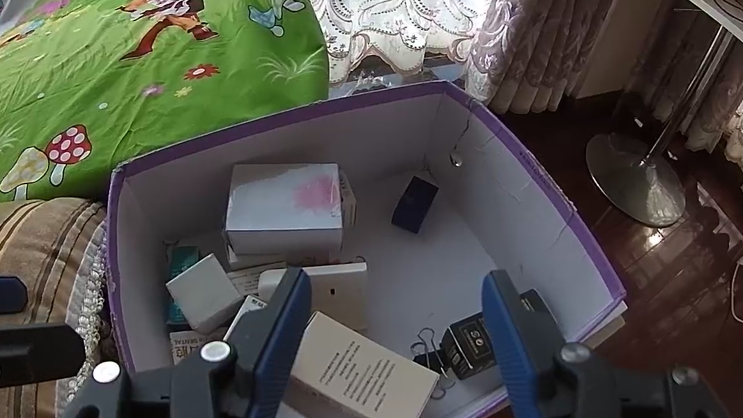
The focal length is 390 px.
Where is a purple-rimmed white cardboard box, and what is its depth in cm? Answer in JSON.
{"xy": [545, 185], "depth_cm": 28.5}
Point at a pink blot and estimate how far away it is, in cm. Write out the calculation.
Location: (317, 192)
Opposite edges: (292, 193), (337, 193)
Span in pixels = 337 - 292 = 45 px
Actual span: about 3.5 cm
Depth = focal length * actual span / span in pixels = 390 * 3.5 / 45 = 30.3 cm
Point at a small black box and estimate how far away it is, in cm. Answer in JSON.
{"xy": [469, 344], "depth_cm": 26.8}
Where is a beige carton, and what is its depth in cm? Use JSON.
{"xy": [363, 373], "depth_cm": 23.4}
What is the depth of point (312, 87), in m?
0.335
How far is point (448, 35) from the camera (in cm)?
115.3
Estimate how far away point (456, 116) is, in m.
0.360
